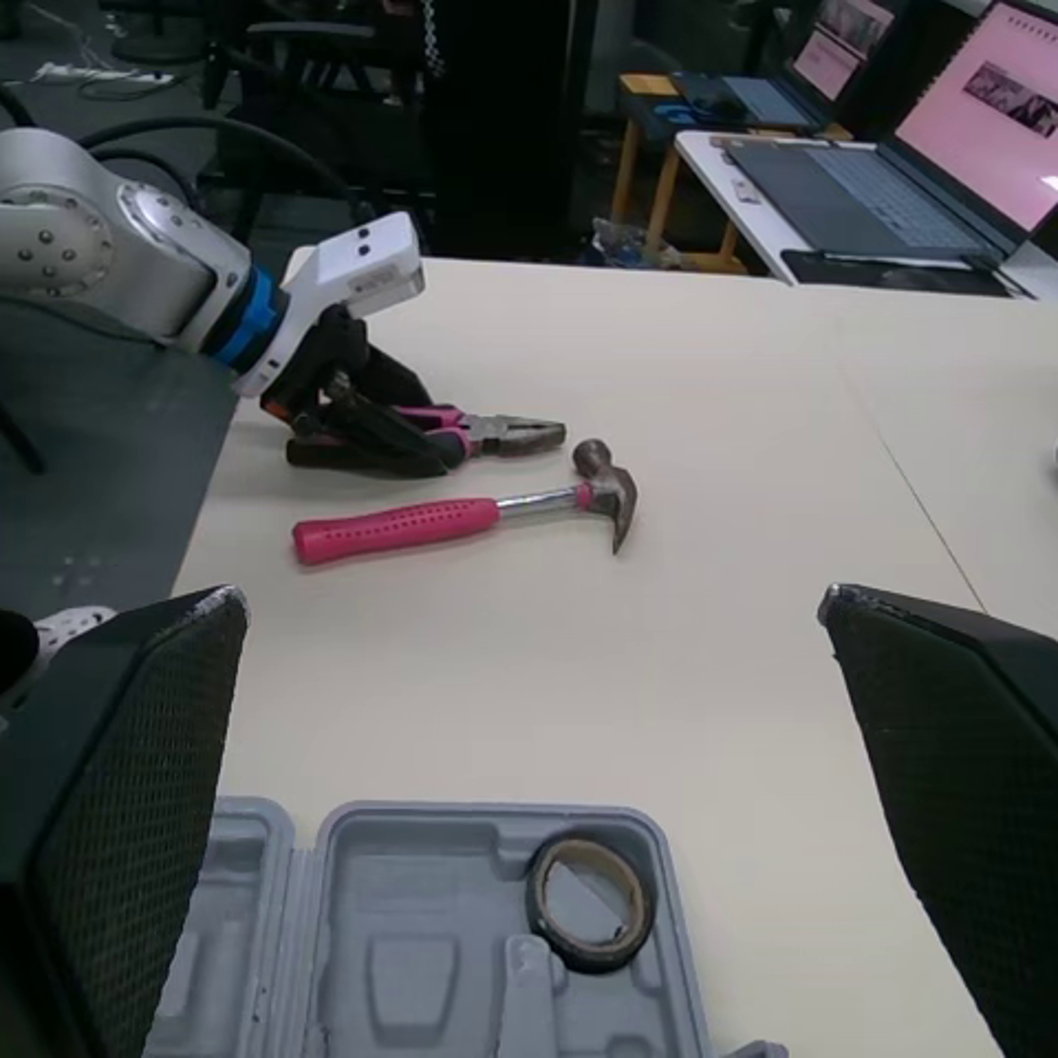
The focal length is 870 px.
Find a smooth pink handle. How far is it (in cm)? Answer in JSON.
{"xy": [322, 541], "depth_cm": 40.9}
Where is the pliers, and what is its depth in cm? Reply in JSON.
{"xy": [459, 435], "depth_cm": 47.4}
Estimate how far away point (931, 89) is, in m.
1.229
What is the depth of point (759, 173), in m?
1.165
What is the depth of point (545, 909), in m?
0.278
